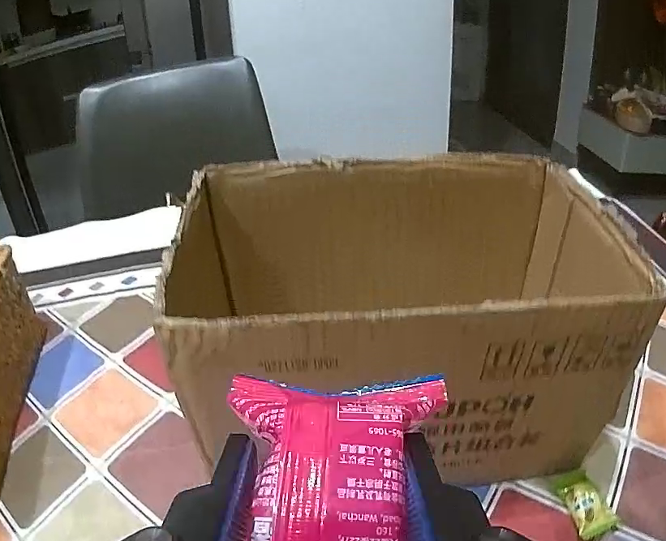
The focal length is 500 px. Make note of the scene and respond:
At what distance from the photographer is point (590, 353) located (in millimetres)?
207

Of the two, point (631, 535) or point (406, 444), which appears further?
point (631, 535)

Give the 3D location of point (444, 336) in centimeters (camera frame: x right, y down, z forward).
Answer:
(4.5, 2.6, 19.5)

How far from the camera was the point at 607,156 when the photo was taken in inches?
83.05

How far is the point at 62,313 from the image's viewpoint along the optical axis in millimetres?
443

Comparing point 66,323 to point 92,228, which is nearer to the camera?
point 66,323

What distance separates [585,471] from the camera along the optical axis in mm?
279

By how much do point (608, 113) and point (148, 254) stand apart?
229.8 centimetres

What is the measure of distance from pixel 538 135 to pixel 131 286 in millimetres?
2905

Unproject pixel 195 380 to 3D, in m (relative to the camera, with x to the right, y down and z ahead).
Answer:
(-0.058, 0.046, 0.203)

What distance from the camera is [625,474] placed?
0.274 m

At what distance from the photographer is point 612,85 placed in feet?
6.826

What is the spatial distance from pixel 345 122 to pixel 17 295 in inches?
44.56

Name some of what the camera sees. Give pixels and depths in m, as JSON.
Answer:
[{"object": "green sweet", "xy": [586, 504], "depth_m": 0.248}, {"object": "pink packet", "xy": [331, 500], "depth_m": 0.089}, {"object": "open cardboard box", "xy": [412, 337], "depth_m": 0.195}, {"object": "table", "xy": [104, 411], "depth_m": 0.340}]

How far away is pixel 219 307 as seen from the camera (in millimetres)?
319

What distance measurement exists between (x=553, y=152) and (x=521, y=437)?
2782 mm

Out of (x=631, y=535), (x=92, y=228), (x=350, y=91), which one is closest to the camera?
(x=631, y=535)

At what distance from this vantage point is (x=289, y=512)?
0.289 ft
